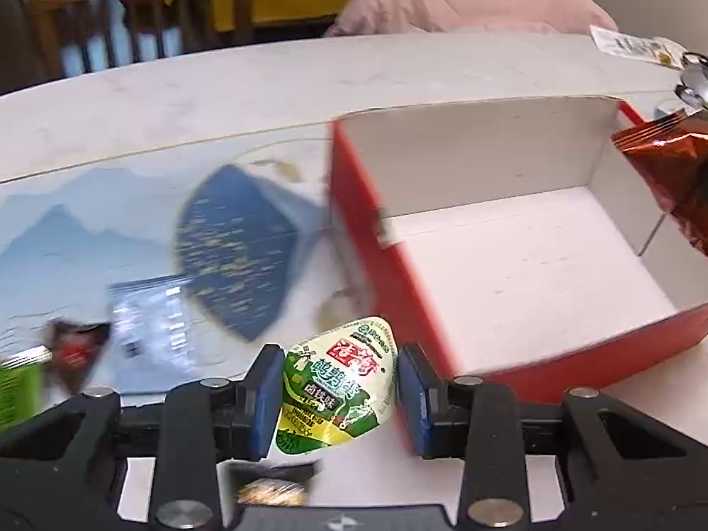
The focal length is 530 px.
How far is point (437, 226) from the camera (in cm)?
45.2
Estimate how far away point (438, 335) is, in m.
0.249
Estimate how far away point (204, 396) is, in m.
0.097
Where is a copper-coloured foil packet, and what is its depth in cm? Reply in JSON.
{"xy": [671, 149], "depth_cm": 20.5}
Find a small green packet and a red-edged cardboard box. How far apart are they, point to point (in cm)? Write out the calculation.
Small green packet: at (340, 373), depth: about 14.3 cm
Red-edged cardboard box: at (497, 230), depth: about 45.3 cm
Difference across the image: about 14.3 cm
Depth difference = 45.3 - 14.3 = 31.0 cm
Straight-line distance = sqrt(difference across the image^2 + depth difference^2) = sqrt(14.3^2 + 31.0^2) = 34.1 cm
